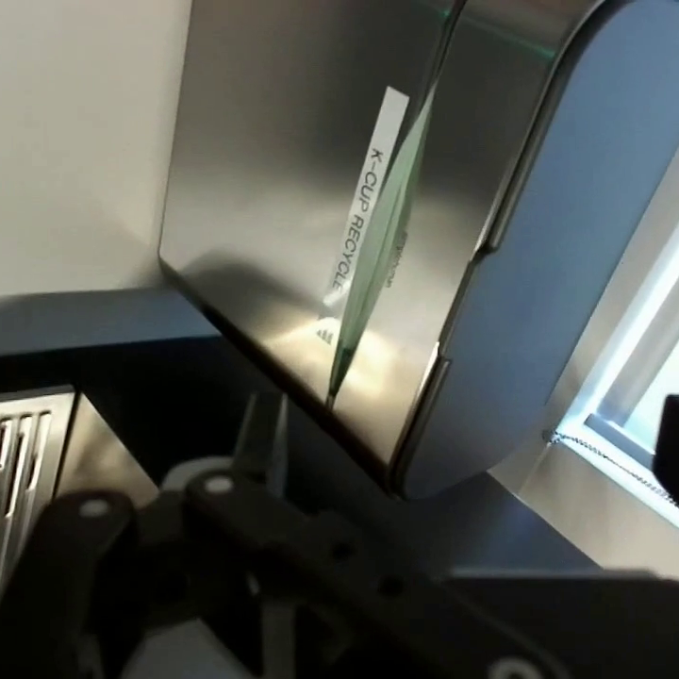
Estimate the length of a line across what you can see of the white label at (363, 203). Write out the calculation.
Real size ≈ 11.9 cm
Edge pixels: (322, 338), (398, 91)
Apparent size = √((398 − 322)² + (338 − 91)²) = 258 px
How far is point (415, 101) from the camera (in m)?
0.272
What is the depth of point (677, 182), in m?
0.742
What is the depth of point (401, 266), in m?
0.291
